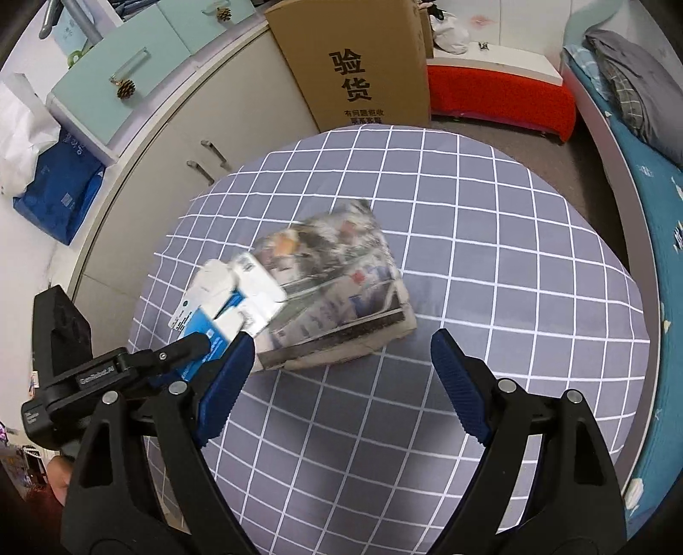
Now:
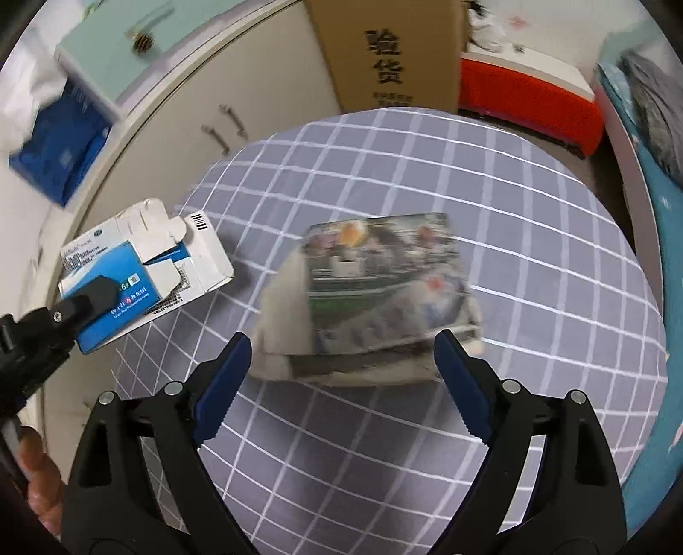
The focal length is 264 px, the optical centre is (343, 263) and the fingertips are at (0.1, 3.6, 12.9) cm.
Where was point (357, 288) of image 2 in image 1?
[297, 291]
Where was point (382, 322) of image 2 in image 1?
[321, 315]
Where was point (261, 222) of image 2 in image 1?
[232, 242]
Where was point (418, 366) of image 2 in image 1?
[359, 345]
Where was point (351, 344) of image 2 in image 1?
[300, 337]
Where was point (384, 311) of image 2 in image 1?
[321, 306]
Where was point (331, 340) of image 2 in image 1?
[284, 336]
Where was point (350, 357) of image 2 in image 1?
[299, 347]
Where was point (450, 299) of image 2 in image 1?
[375, 287]
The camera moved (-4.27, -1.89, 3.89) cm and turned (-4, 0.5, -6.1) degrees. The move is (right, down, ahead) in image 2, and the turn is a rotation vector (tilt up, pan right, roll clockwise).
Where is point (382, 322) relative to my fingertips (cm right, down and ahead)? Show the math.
Match in image 1: (321, 315)
Lens distortion: small
Without the rotation = (321, 315) rotated by (4, -0.5, 6.1) degrees = (315, 293)
Parallax in x = 315 − 382 = -67 px
Pixels from centre = 315 − 343 = -28 px
Depth = (focal length × move right − pixels from centre × move ahead) / parallax = (264 × (-4.27) − (-28) × 3.89) / (-67) = (-1127.28 − (-108.92)) / (-67) = -1018.36 / (-67) = 15.2 cm
Right of the camera = (x − centre x) × depth / focal length = (382 − 343) × 15.2 / 264 = 2.2 cm
Down from the camera = (y − centre y) × depth / focal length = (322 − 263) × 15.2 / 264 = 3.4 cm
Offset = (right, down, depth) − fingertips = (2.2, 3.4, 15.2) − (0.1, 3.6, 12.9) = (2.1, -0.2, 2.3) cm
Would the fingertips close on that exact spot? no
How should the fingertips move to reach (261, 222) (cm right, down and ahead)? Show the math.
Match in image 1: (232, 242)
Lens distortion: too large to triangulate
Depth by eye ≈ 22.5 cm
Right of the camera ≈ -7.3 cm
Down from the camera ≈ -3.6 cm
Offset = (right, down, depth) − fingertips = (-7.3, -3.6, 22.5) − (0.1, 3.6, 12.9) = (-7.4, -7.2, 9.6) cm
Would the fingertips close on that exact spot? no
